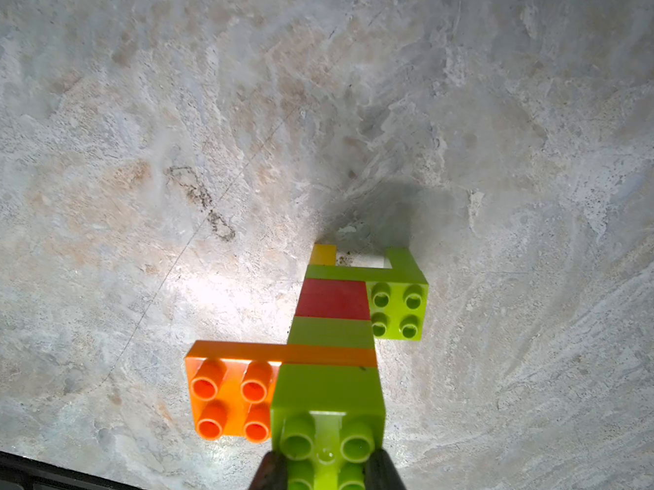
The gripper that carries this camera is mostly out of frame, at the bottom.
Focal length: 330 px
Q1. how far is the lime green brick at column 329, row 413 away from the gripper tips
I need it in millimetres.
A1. 21 mm

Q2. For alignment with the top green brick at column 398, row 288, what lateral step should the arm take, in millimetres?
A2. Right by 39 mm

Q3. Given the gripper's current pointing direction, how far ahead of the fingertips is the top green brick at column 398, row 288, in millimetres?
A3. 89 mm

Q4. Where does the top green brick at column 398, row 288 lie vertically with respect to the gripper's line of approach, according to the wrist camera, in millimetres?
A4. Up by 8 mm

